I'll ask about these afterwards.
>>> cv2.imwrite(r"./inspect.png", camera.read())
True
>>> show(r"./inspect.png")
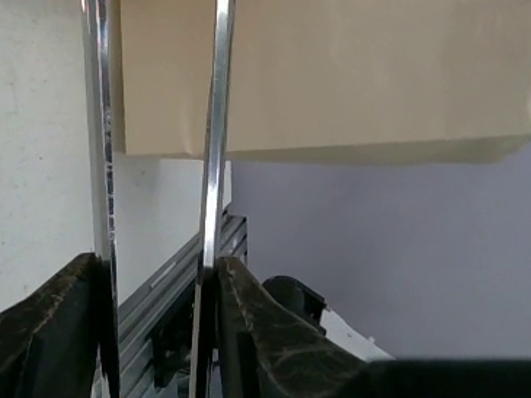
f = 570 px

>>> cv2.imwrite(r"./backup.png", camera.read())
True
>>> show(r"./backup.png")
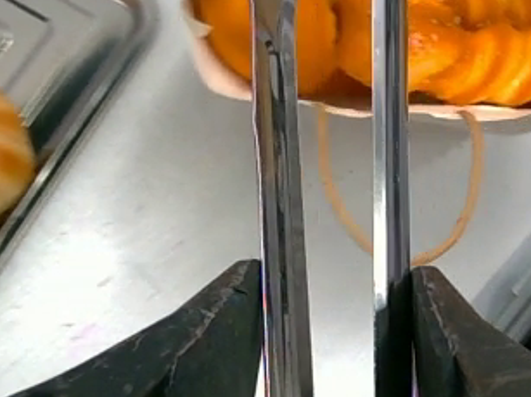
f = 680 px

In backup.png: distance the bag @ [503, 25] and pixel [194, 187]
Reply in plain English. About 266 millimeters, straight-line.
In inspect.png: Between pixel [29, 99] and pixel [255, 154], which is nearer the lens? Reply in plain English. I'd say pixel [29, 99].
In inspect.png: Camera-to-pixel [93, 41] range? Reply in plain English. That's 124 millimeters.
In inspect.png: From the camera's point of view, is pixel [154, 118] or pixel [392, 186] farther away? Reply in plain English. Pixel [392, 186] is more distant.
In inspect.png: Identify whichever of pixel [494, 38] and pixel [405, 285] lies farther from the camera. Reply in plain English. Farther: pixel [405, 285]
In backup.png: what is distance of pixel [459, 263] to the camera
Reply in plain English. About 577 millimeters.
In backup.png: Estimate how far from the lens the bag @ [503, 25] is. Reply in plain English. That's 370 millimeters.
